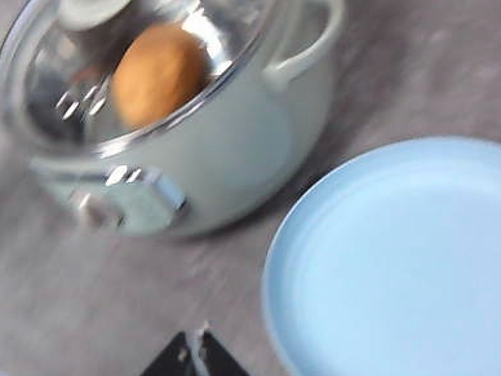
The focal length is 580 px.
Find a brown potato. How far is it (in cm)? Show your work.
Location: (162, 69)
Endpoints: (115, 99), (200, 43)
Apparent size = sqrt((200 - 115)**2 + (99 - 43)**2) = 102 px
Actual size ~ 7.9 cm
Distance from the camera = focal length * actual size / apparent size = 580 * 7.9 / 102 = 44.9 cm
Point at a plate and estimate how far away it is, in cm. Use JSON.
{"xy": [431, 269], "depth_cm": 37.4}
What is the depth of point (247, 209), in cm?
42.6
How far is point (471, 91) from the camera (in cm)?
42.6
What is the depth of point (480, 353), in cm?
34.0
